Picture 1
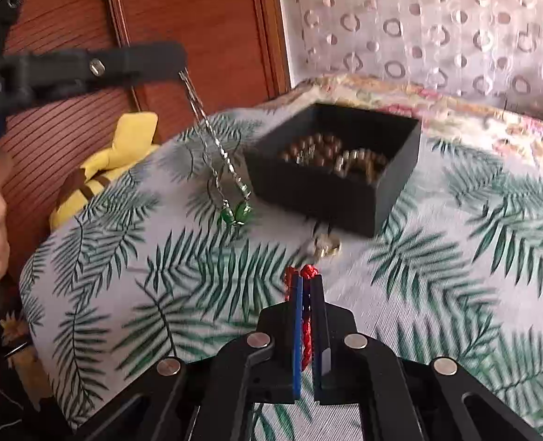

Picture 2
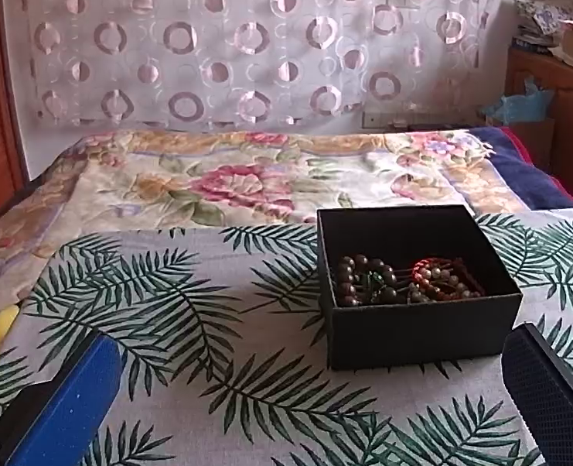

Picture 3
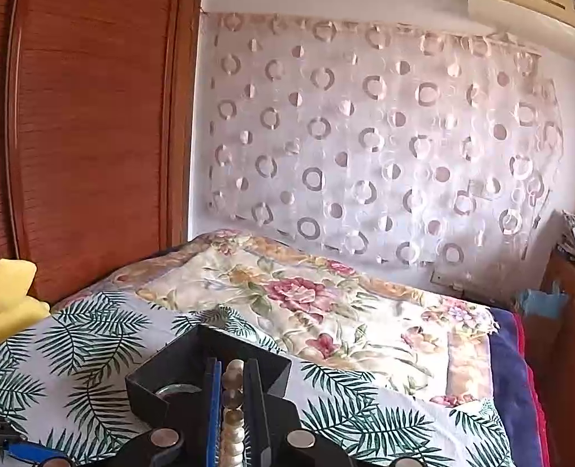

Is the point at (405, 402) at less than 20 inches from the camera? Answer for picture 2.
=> Yep
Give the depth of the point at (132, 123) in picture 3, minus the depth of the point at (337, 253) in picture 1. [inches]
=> 38.0
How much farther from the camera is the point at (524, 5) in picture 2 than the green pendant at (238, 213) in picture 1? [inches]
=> 64.8
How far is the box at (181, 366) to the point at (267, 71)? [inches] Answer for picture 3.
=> 84.1
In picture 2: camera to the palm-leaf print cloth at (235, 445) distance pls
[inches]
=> 10.5
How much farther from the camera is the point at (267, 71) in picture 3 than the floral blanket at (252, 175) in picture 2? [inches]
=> 31.6
